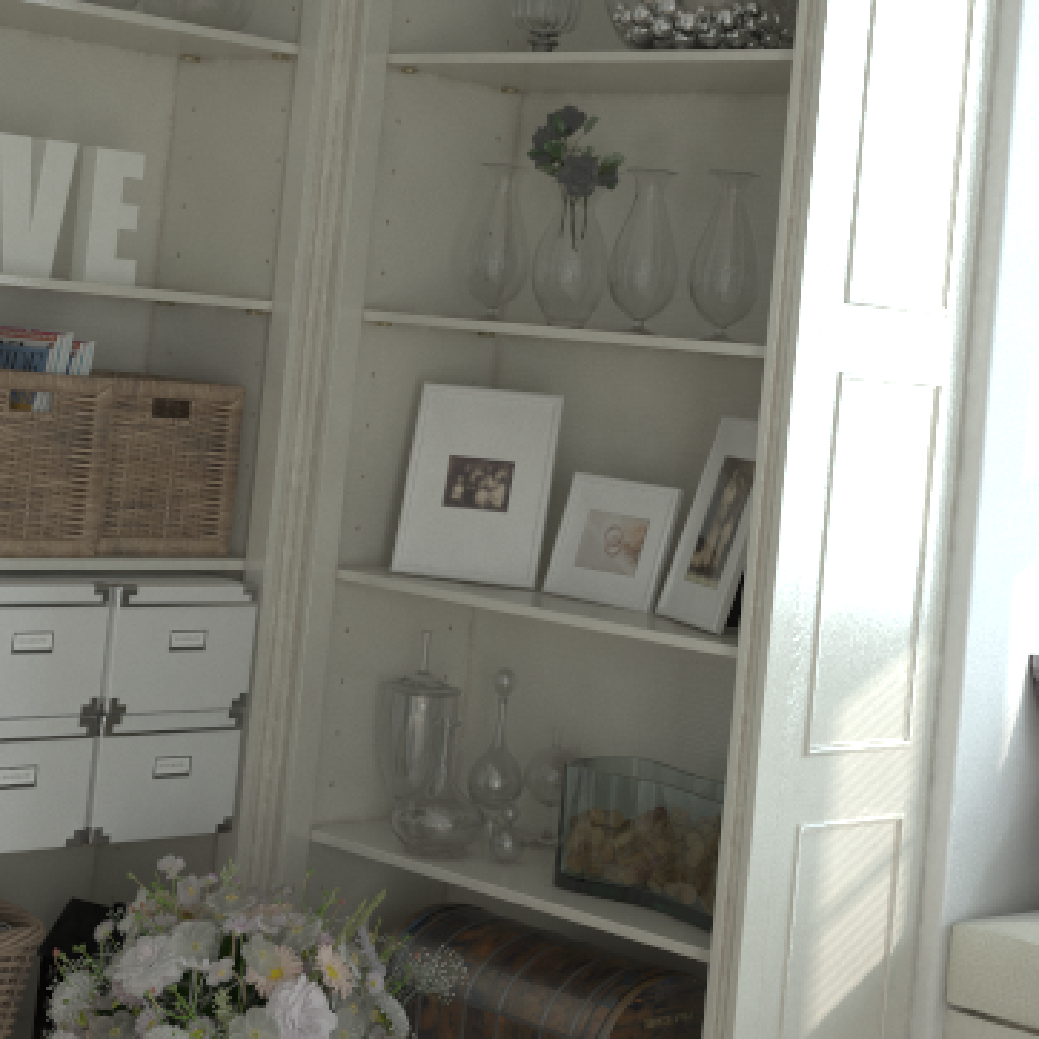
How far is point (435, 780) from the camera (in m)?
3.813
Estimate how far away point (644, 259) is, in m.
3.803
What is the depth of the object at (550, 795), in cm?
402.1
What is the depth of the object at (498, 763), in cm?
403.3
